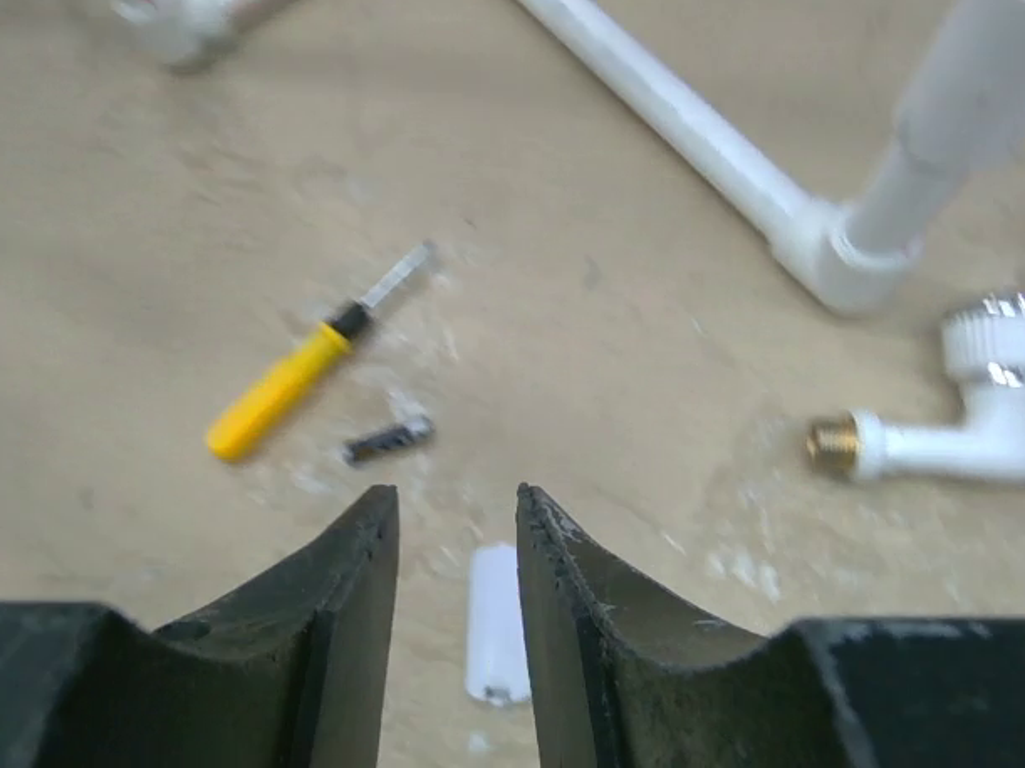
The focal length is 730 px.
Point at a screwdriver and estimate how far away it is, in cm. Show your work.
Pixel: (254, 415)
Edge pixels: (215, 454), (427, 242)
Apparent size = √((427 - 215)² + (454 - 242)²) = 300 px
Physical size ≈ 14.8 cm
Depth = focal length × physical size / apparent size = 730 × 14.8 / 300 = 36.0 cm
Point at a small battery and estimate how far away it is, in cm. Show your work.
Pixel: (411, 431)
Edge pixels: (344, 457), (432, 424)
Apparent size = √((432 - 344)² + (457 - 424)²) = 94 px
Physical size ≈ 4.3 cm
Depth = focal length × physical size / apparent size = 730 × 4.3 / 94 = 33.4 cm
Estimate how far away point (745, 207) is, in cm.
33.1
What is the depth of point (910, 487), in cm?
29.1
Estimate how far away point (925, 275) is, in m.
0.321
